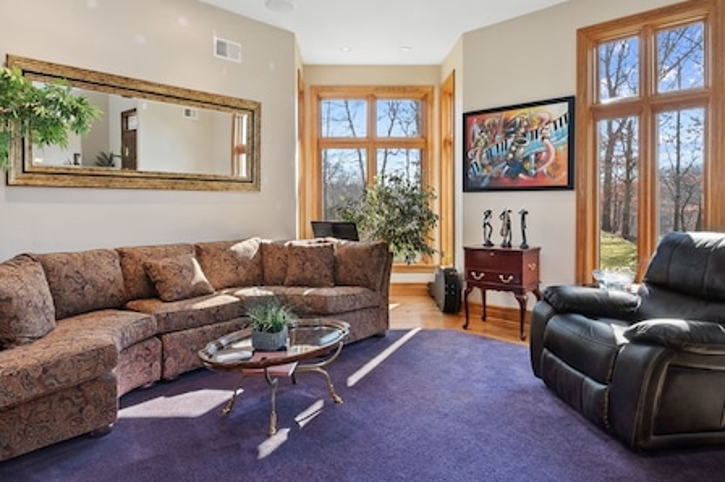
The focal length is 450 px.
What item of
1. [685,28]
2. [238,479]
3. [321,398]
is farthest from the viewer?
[685,28]

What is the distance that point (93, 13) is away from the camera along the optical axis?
3.42m

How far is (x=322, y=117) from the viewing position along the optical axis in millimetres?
6387

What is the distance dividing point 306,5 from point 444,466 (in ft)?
13.2

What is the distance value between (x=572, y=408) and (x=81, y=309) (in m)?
3.23

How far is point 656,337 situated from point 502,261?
2262 millimetres

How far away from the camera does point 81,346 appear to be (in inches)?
88.9

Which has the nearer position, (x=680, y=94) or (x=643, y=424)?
(x=643, y=424)

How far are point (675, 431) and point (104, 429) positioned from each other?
9.37 ft

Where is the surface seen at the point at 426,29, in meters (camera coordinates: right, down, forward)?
(0.70, -2.37, 4.99)

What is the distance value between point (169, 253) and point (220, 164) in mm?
1133

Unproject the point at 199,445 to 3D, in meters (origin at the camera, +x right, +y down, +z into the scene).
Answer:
(-0.83, 1.03, 2.32)

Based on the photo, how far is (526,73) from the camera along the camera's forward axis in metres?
4.71

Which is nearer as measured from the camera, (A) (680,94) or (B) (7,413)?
(B) (7,413)

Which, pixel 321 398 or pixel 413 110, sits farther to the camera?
pixel 413 110

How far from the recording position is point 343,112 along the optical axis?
21.0 ft

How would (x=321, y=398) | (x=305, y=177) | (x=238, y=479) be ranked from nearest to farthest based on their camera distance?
(x=238, y=479)
(x=321, y=398)
(x=305, y=177)

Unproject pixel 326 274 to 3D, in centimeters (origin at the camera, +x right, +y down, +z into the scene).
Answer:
(-34, 30, 418)

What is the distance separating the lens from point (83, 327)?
2699mm

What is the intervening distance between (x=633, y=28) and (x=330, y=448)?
4288 mm

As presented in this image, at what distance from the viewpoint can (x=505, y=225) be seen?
4733 millimetres

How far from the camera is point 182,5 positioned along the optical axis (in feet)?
13.0

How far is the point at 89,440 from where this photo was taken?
236 cm
